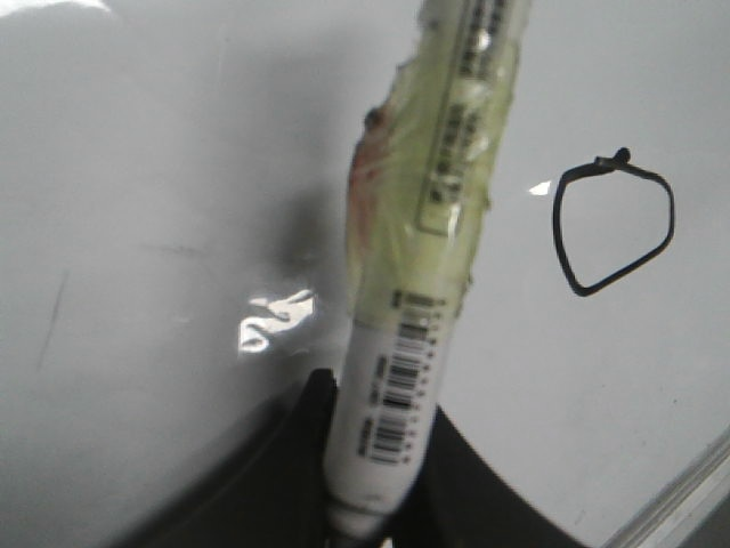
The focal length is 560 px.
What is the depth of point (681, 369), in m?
0.20
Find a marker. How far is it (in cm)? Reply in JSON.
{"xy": [428, 252], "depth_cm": 7.0}
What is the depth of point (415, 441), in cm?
7.3
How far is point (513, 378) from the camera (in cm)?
15.5
